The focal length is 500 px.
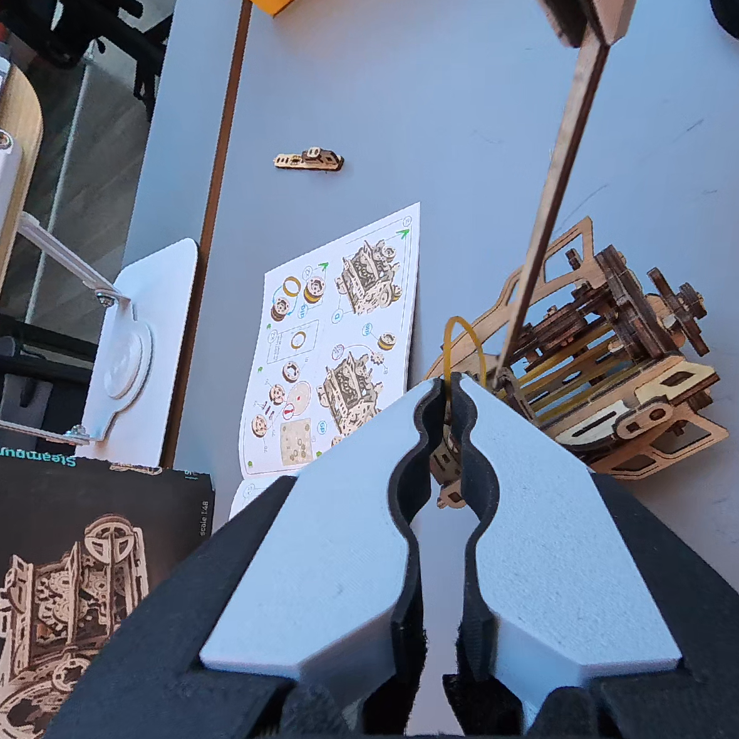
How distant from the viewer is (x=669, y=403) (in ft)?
0.364

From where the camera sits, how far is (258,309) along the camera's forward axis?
39.1 cm

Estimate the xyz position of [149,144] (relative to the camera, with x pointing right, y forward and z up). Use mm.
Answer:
(-229, 634, 239)

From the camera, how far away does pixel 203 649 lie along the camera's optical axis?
67 millimetres

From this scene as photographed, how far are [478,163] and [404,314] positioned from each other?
0.295ft

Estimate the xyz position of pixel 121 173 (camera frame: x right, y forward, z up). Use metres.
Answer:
(-1.316, 3.235, 1.054)

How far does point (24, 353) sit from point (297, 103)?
1.251 metres

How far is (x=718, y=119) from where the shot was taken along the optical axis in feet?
0.636

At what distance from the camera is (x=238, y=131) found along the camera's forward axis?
1.613 ft

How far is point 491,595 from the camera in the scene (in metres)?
0.067

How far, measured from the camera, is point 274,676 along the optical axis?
6.2 cm

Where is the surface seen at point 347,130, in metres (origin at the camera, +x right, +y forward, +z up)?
(-0.009, 0.375, 0.160)

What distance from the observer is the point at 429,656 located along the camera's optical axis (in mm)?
213

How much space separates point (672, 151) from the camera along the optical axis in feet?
0.668
